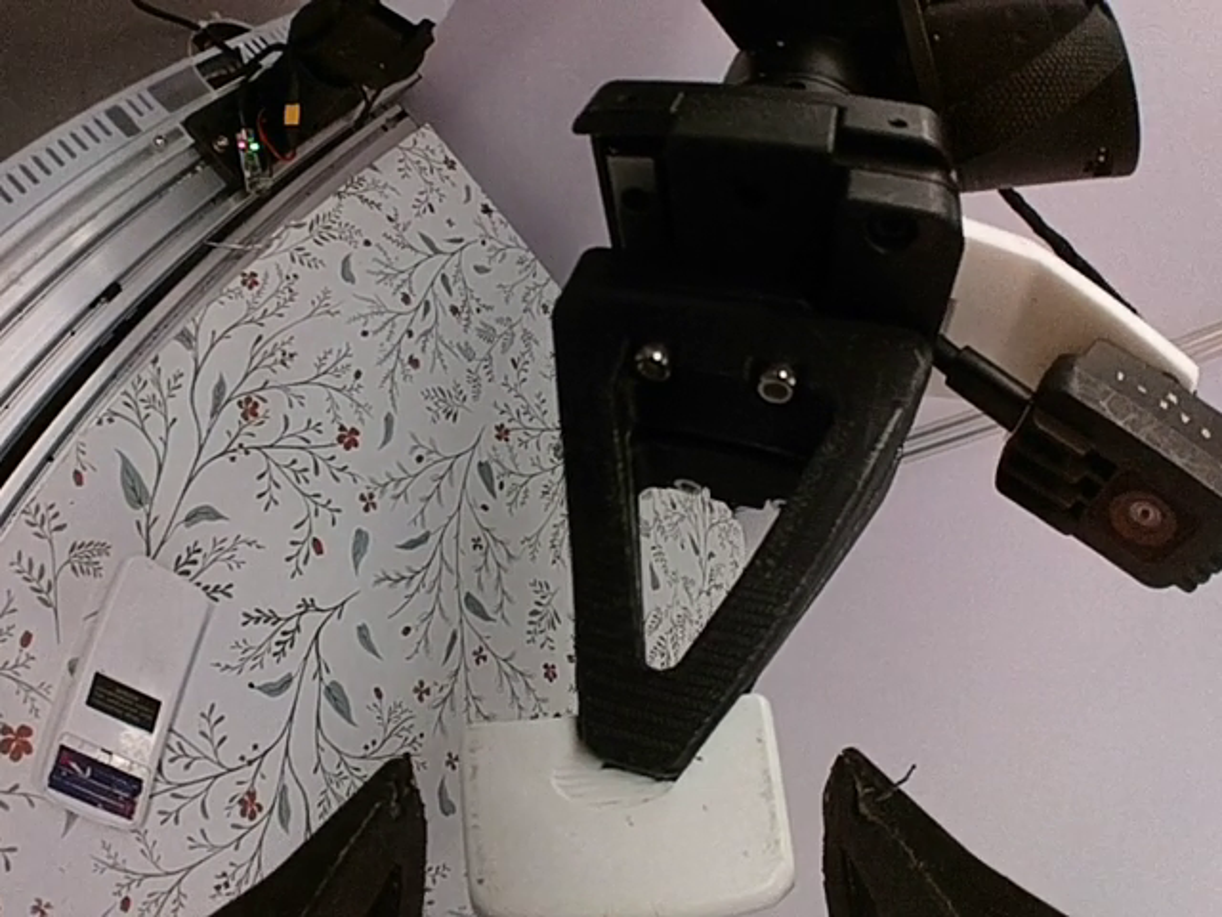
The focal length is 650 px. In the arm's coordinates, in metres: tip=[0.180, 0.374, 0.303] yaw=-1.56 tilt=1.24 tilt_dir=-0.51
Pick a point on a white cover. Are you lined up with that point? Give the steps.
White cover: at (631, 841)
Where the gripper would land if lowered straight down: (622, 787)
Error right in the image ≈ -0.006 m
Error up in the image ≈ -0.008 m
Image right, in the arm's axes = (cos(yaw), sin(yaw)) = (cos(-1.56), sin(-1.56)) = (0.011, -1.000)
Image up, in the arm's axes = (-sin(yaw), cos(yaw)) = (1.000, 0.011)
Move = error right × image right + error up × image up = -0.006 × (0.011, -1.000) + (-0.008) × (1.000, 0.011) = (-0.008, 0.006) m
New position = tip + move = (0.180, 0.374) + (-0.008, 0.006) = (0.172, 0.380) m
Distance to move = √((-0.008)² + 0.006²) = 0.010 m
Lined up (within 0.02 m)? 0.010 < 0.02, so yes
